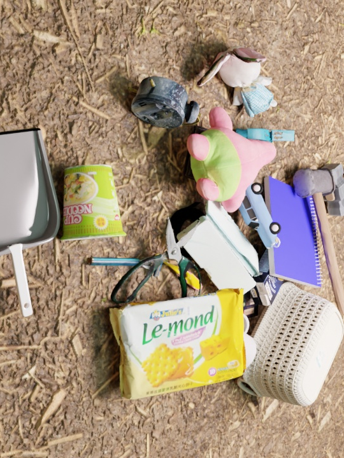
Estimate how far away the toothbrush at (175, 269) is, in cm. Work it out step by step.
Opposite edges: (165, 258), (201, 288)
Physical span across the view ≈ 8.6 cm
Apparent span = √((201 - 165)² + (288 - 258)²) = 47 px
Focal length ≈ 580 px
Depth = focal length × physical span / apparent span = 580 × 8.6 / 47 = 106.1 cm
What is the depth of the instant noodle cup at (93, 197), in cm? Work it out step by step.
Opposite edges: (93, 165), (93, 238)
Physical span across the view ≈ 11.0 cm
Apparent span = 238 - 165 = 73 px
Depth = focal length × physical span / apparent span = 580 × 11.0 / 73 = 87.4 cm
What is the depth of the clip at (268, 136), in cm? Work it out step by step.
Opposite edges: (236, 132), (294, 135)
Physical span across the view ≈ 11.4 cm
Apparent span = √((294 - 236)² + (135 - 132)²) = 58 px
Depth = focal length × physical span / apparent span = 580 × 11.4 / 58 = 114.0 cm
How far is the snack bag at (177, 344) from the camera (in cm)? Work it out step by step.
Opposite edges: (119, 352), (244, 333)
Physical span across the view ≈ 21.6 cm
Apparent span = √((244 - 119)² + (352 - 333)²) = 126 px
Depth = focal length × physical span / apparent span = 580 × 21.6 / 126 = 99.4 cm
